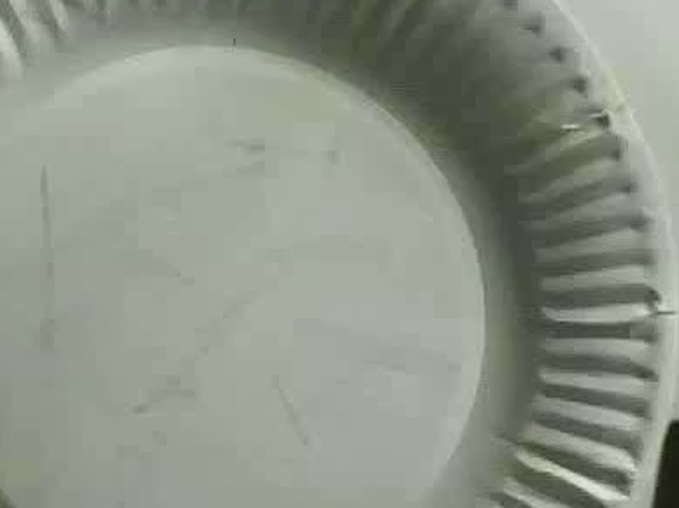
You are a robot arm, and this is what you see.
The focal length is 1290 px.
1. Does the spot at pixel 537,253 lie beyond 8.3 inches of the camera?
yep
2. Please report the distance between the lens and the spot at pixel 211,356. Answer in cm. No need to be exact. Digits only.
33
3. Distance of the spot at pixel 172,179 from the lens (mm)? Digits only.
329
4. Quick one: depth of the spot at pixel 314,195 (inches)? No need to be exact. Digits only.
13
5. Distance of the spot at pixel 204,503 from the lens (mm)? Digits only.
330
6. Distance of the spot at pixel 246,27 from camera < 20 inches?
yep
